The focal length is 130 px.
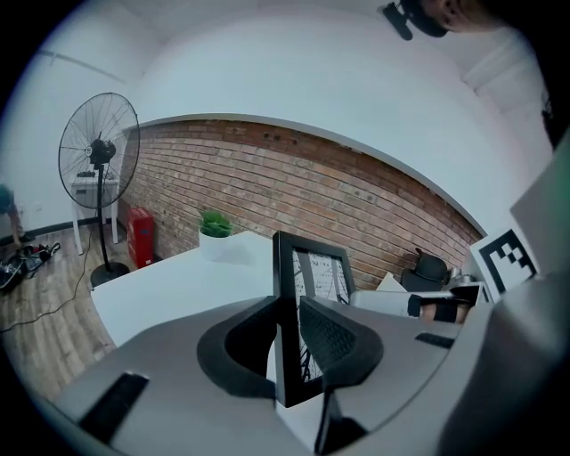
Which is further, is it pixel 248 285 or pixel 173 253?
pixel 173 253

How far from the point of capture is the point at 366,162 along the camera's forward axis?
670mm

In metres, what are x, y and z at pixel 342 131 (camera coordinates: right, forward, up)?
(0.271, 0.552, 0.482)

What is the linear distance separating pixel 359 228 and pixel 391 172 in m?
0.399

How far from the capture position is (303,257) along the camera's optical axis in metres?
0.137

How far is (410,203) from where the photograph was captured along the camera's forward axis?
0.660 meters

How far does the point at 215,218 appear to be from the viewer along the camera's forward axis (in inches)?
14.90

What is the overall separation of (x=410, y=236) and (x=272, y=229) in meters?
0.889

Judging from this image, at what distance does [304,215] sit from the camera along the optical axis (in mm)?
777

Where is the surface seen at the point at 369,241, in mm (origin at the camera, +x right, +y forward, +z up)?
(495, 740, -79)

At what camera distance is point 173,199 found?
921 mm

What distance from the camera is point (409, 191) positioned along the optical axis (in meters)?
0.650

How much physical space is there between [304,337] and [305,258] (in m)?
0.075

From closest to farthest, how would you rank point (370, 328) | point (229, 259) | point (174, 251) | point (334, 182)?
point (370, 328) → point (229, 259) → point (334, 182) → point (174, 251)

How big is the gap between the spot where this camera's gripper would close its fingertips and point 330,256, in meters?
0.064

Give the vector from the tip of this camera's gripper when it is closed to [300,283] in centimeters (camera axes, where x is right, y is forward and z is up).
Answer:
(0.5, 1.4, 0.0)

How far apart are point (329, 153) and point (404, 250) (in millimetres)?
780

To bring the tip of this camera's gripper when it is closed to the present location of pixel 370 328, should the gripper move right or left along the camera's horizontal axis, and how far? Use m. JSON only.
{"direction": "right", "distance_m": 0.035}

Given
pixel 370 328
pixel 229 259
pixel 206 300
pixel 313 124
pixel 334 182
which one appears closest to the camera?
pixel 370 328

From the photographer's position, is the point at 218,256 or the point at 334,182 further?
the point at 334,182

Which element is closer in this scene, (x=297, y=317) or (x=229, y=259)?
(x=297, y=317)

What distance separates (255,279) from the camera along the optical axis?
0.420 m

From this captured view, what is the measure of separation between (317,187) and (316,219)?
0.185 meters

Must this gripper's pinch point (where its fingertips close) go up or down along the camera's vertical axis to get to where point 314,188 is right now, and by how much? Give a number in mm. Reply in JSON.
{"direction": "up", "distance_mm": 286}

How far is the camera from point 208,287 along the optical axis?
31.4 cm

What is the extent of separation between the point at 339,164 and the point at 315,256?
0.735 metres

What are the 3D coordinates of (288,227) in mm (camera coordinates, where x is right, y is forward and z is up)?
(4, 802, 7)
